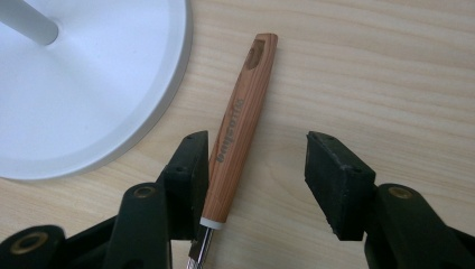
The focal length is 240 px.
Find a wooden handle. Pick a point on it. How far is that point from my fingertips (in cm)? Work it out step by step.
Where the fingertips would meet: pixel (256, 148), depth ~ 11.2 cm
Wooden handle: pixel (241, 123), depth ~ 13.8 cm
Forward = object depth - fingertip depth = 13.8 - 11.2 = 2.6 cm
Right of the fingertips ~ -0.6 cm
Down from the fingertips ~ -1.2 cm
Distance = sqrt(forward**2 + right**2 + down**2) = sqrt(2.6**2 + (-0.6)**2 + (-1.2)**2) = 2.9 cm
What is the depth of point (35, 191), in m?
0.173
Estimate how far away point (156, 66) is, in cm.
16.1
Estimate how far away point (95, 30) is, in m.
0.172
